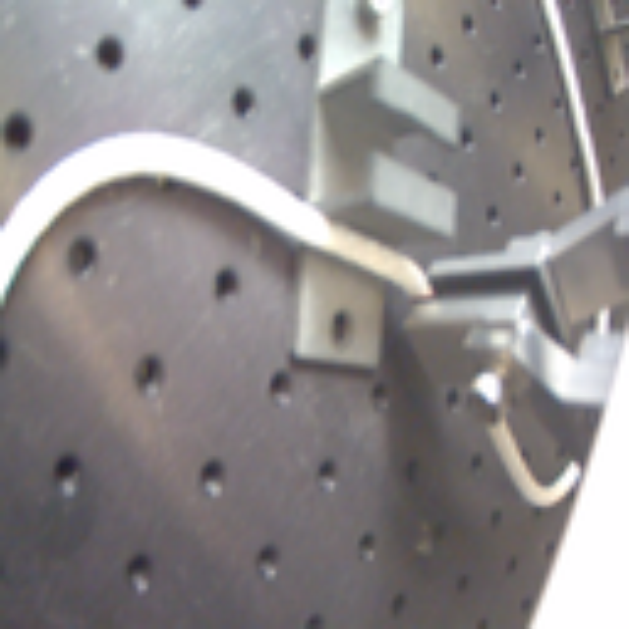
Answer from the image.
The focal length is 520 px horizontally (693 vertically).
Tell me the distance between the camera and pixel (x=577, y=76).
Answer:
230 mm.
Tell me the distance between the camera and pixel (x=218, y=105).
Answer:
116 mm.
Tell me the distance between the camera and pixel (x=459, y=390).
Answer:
173 mm.
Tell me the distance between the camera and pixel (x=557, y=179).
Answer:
213 mm.
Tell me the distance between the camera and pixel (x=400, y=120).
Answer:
120 mm.
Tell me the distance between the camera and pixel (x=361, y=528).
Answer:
145 mm.
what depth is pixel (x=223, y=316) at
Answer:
119 mm.
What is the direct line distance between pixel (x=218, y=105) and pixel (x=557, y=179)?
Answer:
163 mm.
